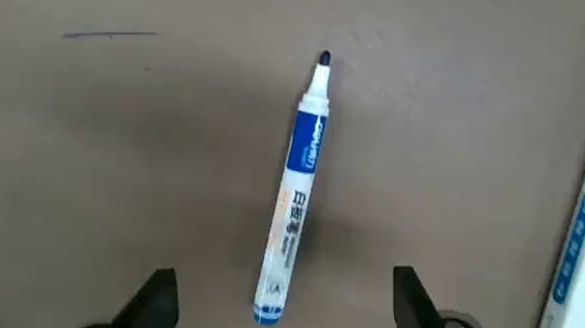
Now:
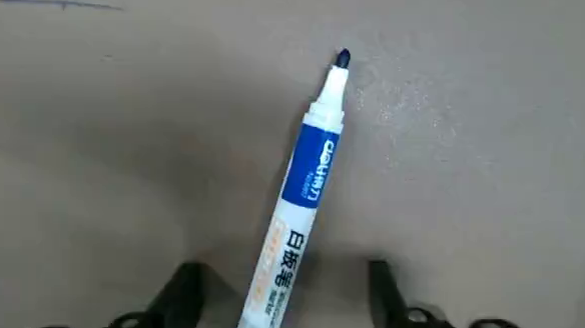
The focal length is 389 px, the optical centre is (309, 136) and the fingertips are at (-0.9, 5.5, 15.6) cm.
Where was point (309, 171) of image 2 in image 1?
[305, 146]
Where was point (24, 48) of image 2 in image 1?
[85, 70]
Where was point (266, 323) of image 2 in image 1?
[283, 261]
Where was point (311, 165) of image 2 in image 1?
[306, 141]
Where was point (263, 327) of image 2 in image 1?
[281, 264]
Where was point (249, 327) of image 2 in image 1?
[270, 263]
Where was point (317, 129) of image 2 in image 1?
[309, 114]
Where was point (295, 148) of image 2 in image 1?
[293, 129]
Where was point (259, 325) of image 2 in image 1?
[278, 262]
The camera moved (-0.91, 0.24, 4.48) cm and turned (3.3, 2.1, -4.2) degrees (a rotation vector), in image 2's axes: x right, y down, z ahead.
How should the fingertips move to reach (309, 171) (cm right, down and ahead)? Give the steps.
In image 1: (305, 146)
Lens distortion: small
Without the rotation = (305, 146) rotated by (-3.3, -2.1, 4.2) degrees = (289, 168)
Disparity in x = 289 − 309 = -20 px
Pixels from centre = 289 − 309 = -20 px
Depth = (focal length × move right − pixels from centre × move ahead) ÷ disparity = (389 × (-0.91) − (-20) × 4.48) ÷ (-20) = (-353.99 − (-89.6)) ÷ (-20) = -264.39 ÷ (-20) = 13.2 cm
Right of the camera = (x − centre x) × depth ÷ focal length = (309 − 309) × 13.2 ÷ 389 = 0.0 cm
Down from the camera = (y − centre y) × depth ÷ focal length = (171 − 136) × 13.2 ÷ 389 = 1.2 cm
From the fingertips = (right, down, depth) − fingertips = (0.0, 1.2, 13.2) − (-0.9, 5.5, 15.6) = (0.9, -4.3, -2.4) cm
Between the fingers? no
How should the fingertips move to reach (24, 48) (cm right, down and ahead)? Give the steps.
In image 1: (85, 70)
Lens distortion: small
Without the rotation = (85, 70) rotated by (-3.3, -2.1, 4.2) degrees = (73, 75)
Disparity in x = 73 − 24 = 49 px
Pixels from centre = 73 − 309 = -236 px
Depth = (focal length × move right − pixels from centre × move ahead) ÷ disparity = (389 × (-0.91) − (-236) × 4.48) ÷ 49 = (-353.99 − (-1057.28)) ÷ 49 = 703.29 ÷ 49 = 14.4 cm
Right of the camera ≈ -10.7 cm
Down from the camera ≈ -3.3 cm
From the fingertips = (right, down, depth) − fingertips = (-10.7, -3.3, 14.4) − (-0.9, 5.5, 15.6) = (-9.8, -8.8, -1.2) cm
Between the fingers? no
